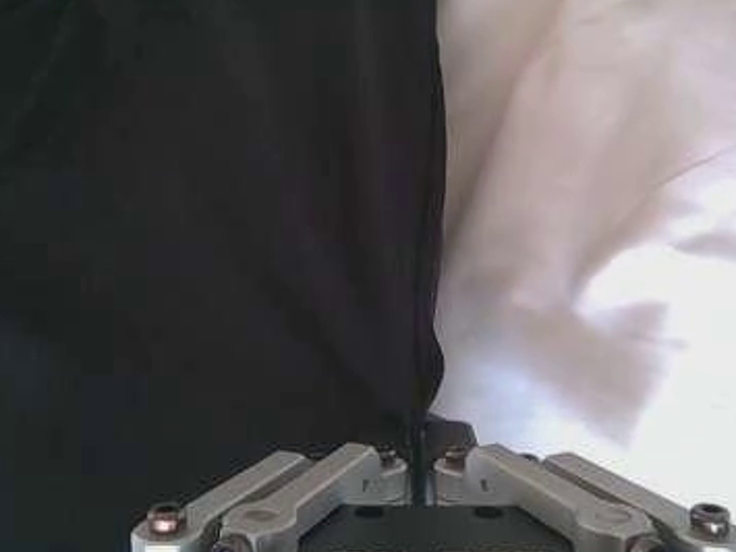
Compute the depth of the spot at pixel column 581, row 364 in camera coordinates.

9.6 in.

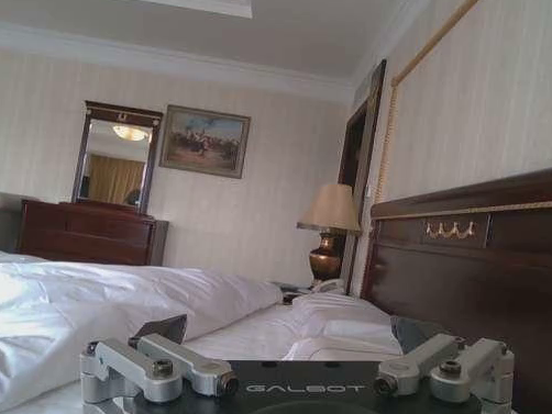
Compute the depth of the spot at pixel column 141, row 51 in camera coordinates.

166.0 in.

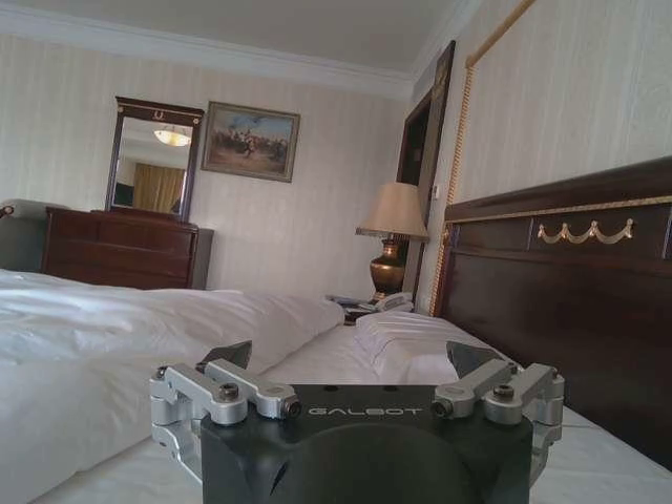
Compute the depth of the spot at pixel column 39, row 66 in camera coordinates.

138.7 in.

